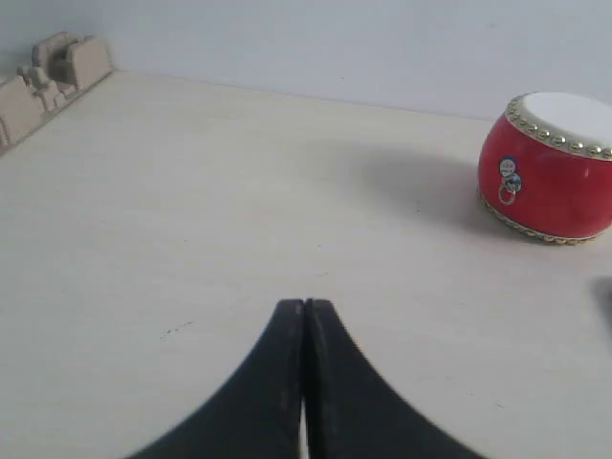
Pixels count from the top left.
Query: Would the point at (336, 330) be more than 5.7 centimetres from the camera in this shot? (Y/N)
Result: Y
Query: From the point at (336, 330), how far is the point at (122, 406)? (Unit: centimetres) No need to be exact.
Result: Around 22 centimetres, point to point.
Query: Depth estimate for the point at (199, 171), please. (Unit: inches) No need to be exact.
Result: 19 inches.
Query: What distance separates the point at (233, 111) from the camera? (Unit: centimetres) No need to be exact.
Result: The depth is 60 centimetres.
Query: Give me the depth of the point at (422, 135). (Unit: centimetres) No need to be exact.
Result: Approximately 60 centimetres.
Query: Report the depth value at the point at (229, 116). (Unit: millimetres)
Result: Maybe 590 millimetres.
